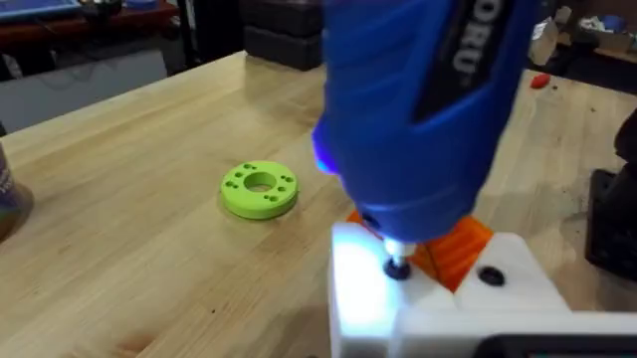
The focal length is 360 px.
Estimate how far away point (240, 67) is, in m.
0.74
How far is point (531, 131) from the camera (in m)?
0.60
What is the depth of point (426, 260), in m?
0.12
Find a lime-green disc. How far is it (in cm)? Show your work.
Location: (260, 184)
Edge pixels: (221, 190), (297, 190)
Span in pixels = 297 - 221 = 76 px
Real span ~ 8.5 cm
Depth = focal length * real span / span in pixels = 360 * 8.5 / 76 = 40.3 cm
